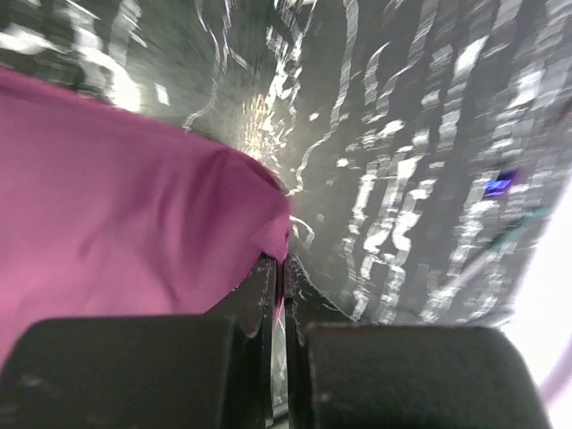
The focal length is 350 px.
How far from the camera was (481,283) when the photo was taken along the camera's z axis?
0.535 meters

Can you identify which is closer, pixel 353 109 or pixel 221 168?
pixel 221 168

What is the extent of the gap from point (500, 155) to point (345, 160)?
0.817ft

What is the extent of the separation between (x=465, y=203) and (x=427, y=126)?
140 millimetres

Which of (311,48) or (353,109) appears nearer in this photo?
(311,48)

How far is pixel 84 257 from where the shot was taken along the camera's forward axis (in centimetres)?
16.6

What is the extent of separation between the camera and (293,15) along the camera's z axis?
0.685 feet

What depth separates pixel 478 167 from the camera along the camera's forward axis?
0.394 metres

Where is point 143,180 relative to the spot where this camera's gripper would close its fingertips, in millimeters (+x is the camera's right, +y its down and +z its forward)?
(-77, -40, 41)

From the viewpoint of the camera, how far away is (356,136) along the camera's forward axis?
27.5 centimetres

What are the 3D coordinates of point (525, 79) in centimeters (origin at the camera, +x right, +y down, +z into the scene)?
(26.0, -15.0, 37.5)

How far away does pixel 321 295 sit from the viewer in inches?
3.83

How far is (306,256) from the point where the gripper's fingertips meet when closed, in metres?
0.152

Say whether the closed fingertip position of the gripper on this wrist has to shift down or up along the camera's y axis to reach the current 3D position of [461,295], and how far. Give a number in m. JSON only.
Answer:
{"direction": "down", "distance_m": 0.095}

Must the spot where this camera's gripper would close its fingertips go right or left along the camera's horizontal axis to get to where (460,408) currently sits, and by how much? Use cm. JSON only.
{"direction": "right", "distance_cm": 1.6}

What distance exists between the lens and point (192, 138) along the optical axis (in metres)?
0.203

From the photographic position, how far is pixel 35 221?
154mm

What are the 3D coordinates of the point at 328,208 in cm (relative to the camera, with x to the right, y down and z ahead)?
(3.4, -0.8, 29.0)

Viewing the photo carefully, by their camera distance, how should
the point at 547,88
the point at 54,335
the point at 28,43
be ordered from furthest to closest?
the point at 547,88 > the point at 28,43 > the point at 54,335

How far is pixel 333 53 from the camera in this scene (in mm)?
234

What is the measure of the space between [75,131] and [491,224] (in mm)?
490

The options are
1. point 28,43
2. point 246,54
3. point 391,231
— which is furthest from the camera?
point 391,231

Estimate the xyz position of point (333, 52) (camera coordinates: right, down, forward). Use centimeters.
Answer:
(3.1, -11.2, 23.4)

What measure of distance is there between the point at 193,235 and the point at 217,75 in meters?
0.094

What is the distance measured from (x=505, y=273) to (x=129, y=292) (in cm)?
59.3

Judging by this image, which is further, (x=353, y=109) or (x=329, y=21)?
(x=353, y=109)

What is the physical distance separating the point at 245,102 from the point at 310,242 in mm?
130
